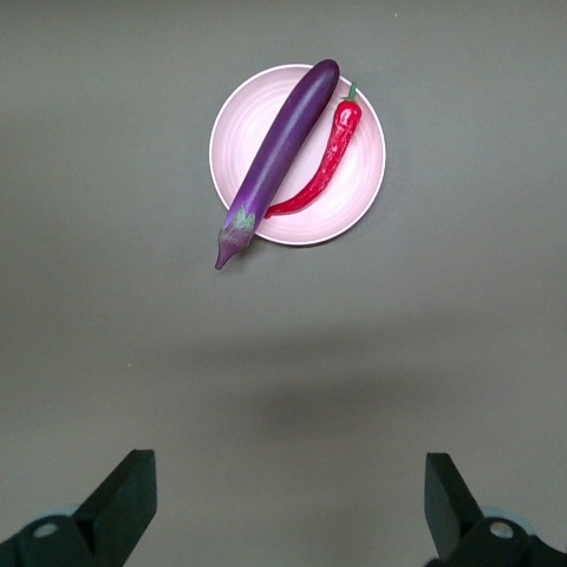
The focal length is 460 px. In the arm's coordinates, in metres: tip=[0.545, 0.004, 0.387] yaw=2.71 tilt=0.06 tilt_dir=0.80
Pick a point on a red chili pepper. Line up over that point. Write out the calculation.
Red chili pepper: pixel (347, 112)
Where the gripper would land: (319, 293)
Error right in the picture ≈ 0.035 m
Error up in the picture ≈ 0.201 m
Picture right, in the arm's axes = (cos(yaw), sin(yaw)) = (cos(2.71), sin(2.71)) = (-0.908, 0.418)
Picture up, in the arm's axes = (-sin(yaw), cos(yaw)) = (-0.418, -0.908)
Move = error right × picture right + error up × picture up = 0.035 × (-0.908, 0.418) + 0.201 × (-0.418, -0.908) = (-0.116, -0.168) m
Target = tip + move = (0.545, 0.004) + (-0.116, -0.168) = (0.429, -0.164) m
Length of the move = √((-0.116)² + (-0.168)²) = 0.204 m
Lined up already (within 0.02 m)? 0.204 ≥ 0.02, so no
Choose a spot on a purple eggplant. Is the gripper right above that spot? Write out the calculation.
Purple eggplant: pixel (308, 99)
Where the gripper would land: (319, 293)
Error right in the picture ≈ -0.006 m
Error up in the picture ≈ 0.211 m
Picture right, in the arm's axes = (cos(yaw), sin(yaw)) = (cos(2.71), sin(2.71)) = (-0.908, 0.418)
Picture up, in the arm's axes = (-sin(yaw), cos(yaw)) = (-0.418, -0.908)
Move = error right × picture right + error up × picture up = -0.006 × (-0.908, 0.418) + 0.211 × (-0.418, -0.908) = (-0.083, -0.194) m
Target = tip + move = (0.545, 0.004) + (-0.083, -0.194) = (0.462, -0.190) m
Length of the move = √((-0.083)² + (-0.194)²) = 0.211 m
Lined up (within 0.02 m)? 0.211 ≥ 0.02, so no
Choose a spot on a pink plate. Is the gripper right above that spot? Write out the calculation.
Pink plate: pixel (248, 112)
Where the gripper would land: (319, 293)
Error right in the picture ≈ -0.077 m
Error up in the picture ≈ 0.209 m
Picture right, in the arm's axes = (cos(yaw), sin(yaw)) = (cos(2.71), sin(2.71)) = (-0.908, 0.418)
Picture up, in the arm's axes = (-sin(yaw), cos(yaw)) = (-0.418, -0.908)
Move = error right × picture right + error up × picture up = -0.077 × (-0.908, 0.418) + 0.209 × (-0.418, -0.908) = (-0.017, -0.222) m
Target = tip + move = (0.545, 0.004) + (-0.017, -0.222) = (0.528, -0.218) m
Length of the move = √((-0.017)² + (-0.222)²) = 0.223 m
Lined up (within 0.02 m)? 0.223 ≥ 0.02, so no
